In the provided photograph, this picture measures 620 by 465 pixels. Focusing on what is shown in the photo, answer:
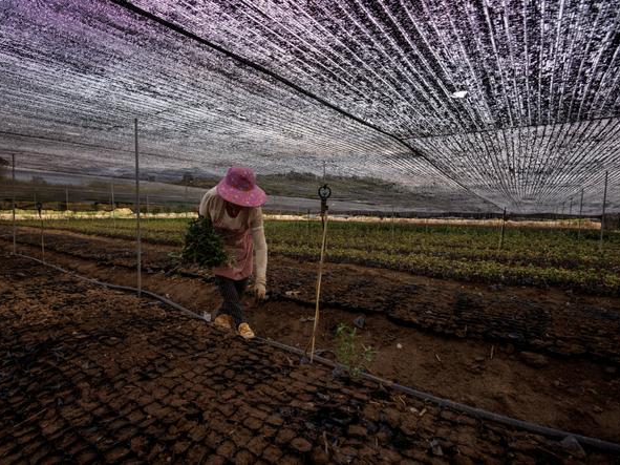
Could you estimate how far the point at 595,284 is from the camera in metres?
5.63

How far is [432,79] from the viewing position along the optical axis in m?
2.57

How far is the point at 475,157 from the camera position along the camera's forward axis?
508 centimetres

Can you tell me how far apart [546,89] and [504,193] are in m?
8.08

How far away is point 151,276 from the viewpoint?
262 inches

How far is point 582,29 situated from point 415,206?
582 inches

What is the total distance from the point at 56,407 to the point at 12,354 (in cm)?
118

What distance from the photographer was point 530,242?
36.5ft

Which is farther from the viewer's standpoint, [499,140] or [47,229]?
[47,229]

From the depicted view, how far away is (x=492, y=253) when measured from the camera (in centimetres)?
883

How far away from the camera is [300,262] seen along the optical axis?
8.24 meters

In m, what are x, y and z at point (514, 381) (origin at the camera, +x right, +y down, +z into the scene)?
(2.11, 1.54, 3.13)

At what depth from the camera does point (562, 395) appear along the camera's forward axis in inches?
114

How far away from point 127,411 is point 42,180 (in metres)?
15.1

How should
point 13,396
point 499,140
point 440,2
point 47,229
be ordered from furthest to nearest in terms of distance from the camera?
point 47,229 → point 499,140 → point 13,396 → point 440,2

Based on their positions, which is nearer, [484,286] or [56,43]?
[56,43]

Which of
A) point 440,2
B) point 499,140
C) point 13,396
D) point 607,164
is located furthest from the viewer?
point 607,164

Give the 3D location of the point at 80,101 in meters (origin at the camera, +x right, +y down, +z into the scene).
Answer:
(-2.46, -1.41, 3.27)

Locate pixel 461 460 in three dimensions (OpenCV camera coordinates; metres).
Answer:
(0.87, 1.31, 1.74)

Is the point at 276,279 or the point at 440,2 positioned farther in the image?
the point at 276,279

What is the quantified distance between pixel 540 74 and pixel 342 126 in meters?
2.02

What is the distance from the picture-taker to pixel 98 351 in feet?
8.91

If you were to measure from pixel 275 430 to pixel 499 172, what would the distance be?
6609 millimetres
